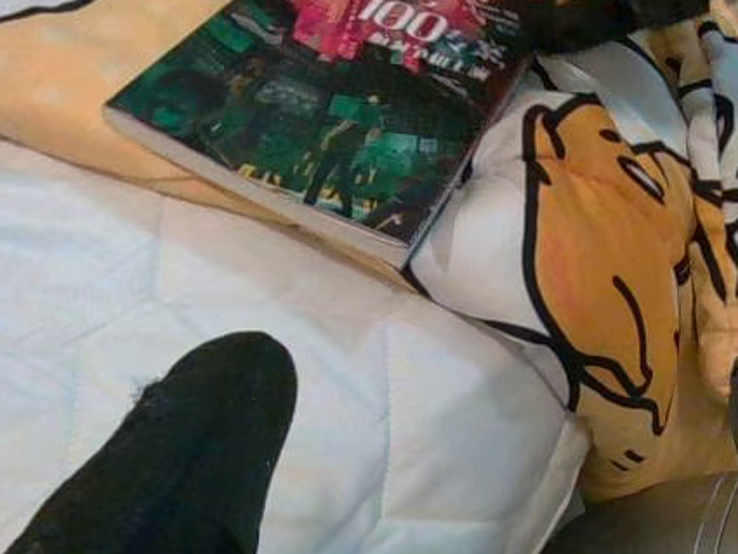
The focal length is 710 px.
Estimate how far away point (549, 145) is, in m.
0.32
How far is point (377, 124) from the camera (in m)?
0.30
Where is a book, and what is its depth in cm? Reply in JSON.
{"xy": [334, 70], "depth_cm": 31.0}
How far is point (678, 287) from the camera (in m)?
0.36
